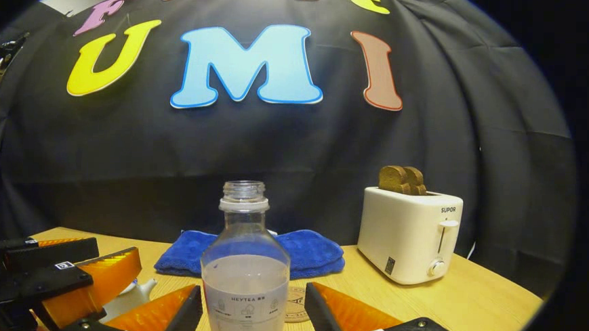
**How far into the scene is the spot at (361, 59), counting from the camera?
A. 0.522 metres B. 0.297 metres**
A. 0.522 metres

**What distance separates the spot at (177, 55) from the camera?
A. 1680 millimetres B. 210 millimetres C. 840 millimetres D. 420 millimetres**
D. 420 millimetres

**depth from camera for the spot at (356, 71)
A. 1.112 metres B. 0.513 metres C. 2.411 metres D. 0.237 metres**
B. 0.513 metres

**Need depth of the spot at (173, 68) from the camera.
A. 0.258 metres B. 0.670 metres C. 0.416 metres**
C. 0.416 metres

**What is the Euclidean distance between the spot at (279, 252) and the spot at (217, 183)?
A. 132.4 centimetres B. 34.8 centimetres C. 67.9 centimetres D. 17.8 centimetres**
B. 34.8 centimetres

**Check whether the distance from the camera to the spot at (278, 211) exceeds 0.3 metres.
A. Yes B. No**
A. Yes

